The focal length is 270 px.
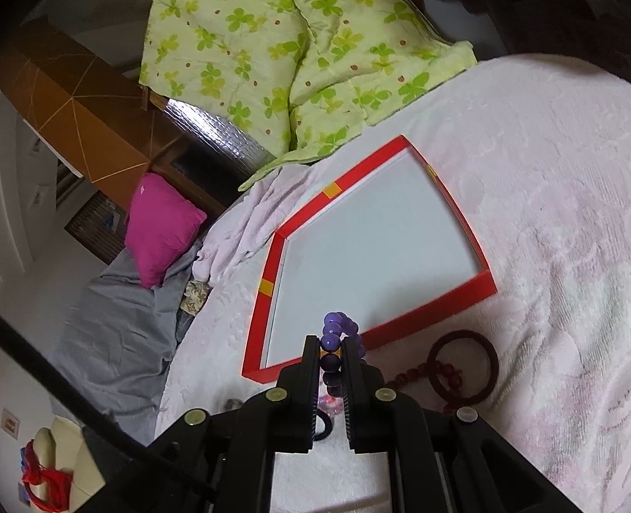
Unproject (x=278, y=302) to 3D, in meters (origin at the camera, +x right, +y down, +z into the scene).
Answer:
(-0.051, 0.065, 0.364)

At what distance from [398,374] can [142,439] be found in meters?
0.802

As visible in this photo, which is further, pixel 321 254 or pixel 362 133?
pixel 362 133

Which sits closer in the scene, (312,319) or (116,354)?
(312,319)

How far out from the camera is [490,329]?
14.2 centimetres

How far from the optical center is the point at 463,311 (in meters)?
0.166

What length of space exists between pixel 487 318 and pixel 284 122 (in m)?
0.870

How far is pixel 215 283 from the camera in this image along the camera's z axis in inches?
30.17

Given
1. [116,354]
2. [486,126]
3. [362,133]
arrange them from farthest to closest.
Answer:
[116,354] → [362,133] → [486,126]

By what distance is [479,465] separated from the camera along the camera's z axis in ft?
0.124

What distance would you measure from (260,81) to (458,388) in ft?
3.107

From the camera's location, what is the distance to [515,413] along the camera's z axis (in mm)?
93

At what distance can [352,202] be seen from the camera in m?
0.371

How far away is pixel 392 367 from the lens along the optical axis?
7.16 inches

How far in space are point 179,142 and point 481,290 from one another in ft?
4.032

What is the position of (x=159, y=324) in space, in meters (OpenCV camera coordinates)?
(-0.530, 0.217, 0.758)

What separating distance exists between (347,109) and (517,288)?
26.85 inches

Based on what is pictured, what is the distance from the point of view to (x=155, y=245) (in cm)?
84.7

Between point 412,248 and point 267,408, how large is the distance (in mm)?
206

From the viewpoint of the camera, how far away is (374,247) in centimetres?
27.7

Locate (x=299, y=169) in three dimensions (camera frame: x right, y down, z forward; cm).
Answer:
(-4.4, -23.4, 68.6)

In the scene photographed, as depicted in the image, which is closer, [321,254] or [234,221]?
[321,254]

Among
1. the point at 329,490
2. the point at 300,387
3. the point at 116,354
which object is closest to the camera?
the point at 300,387
